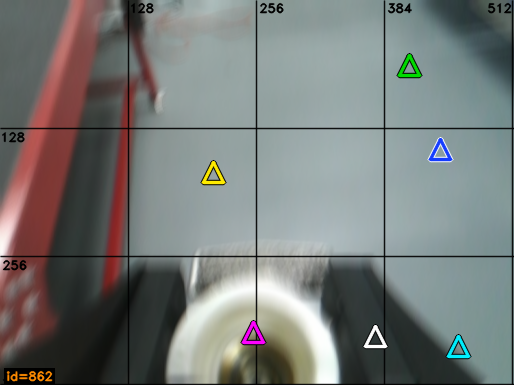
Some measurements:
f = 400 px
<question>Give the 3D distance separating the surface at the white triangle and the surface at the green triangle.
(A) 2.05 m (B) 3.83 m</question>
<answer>(A) 2.05 m</answer>
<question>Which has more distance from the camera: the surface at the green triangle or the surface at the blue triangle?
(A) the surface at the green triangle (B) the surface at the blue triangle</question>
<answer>(A) the surface at the green triangle</answer>
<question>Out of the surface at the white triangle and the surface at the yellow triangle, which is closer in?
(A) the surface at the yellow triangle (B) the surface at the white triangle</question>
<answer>(B) the surface at the white triangle</answer>
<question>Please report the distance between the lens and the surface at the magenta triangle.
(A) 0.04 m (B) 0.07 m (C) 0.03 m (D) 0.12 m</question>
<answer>(D) 0.12 m</answer>
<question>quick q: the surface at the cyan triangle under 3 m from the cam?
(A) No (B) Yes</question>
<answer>(B) Yes</answer>
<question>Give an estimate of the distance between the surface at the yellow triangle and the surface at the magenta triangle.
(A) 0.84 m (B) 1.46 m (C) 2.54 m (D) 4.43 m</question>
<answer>(B) 1.46 m</answer>
